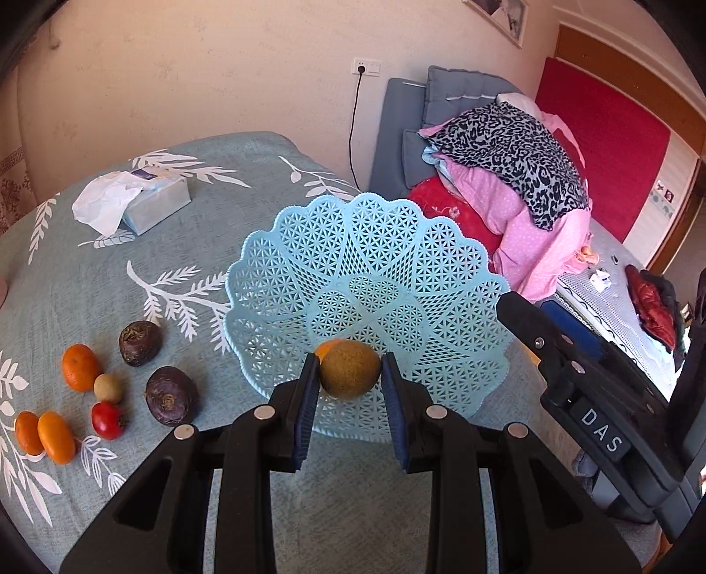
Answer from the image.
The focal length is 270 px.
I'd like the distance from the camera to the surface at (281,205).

12.8 in

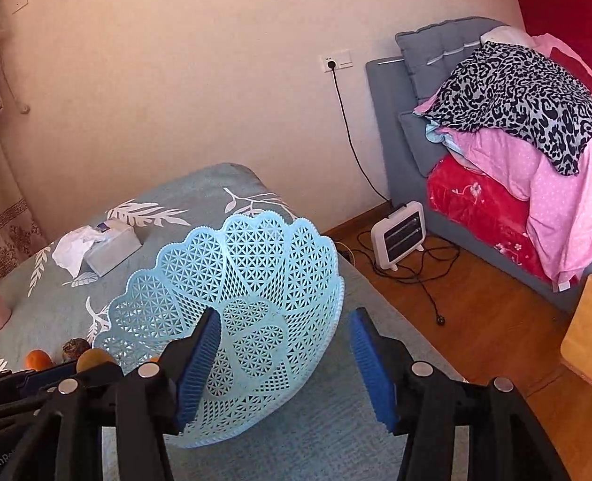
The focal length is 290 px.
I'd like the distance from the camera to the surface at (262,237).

10.5 in

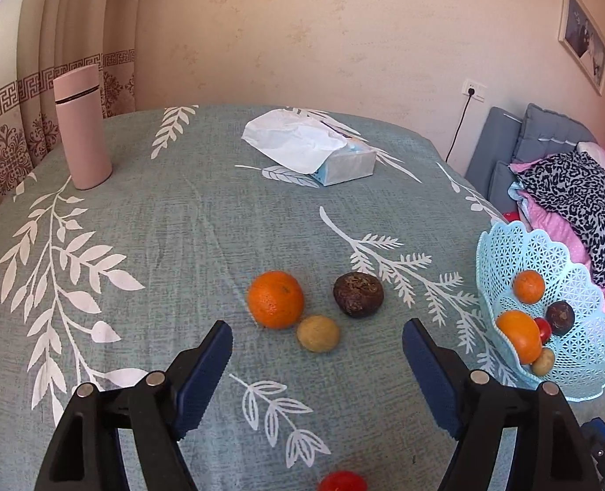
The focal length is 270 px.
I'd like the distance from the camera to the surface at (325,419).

5.6 in

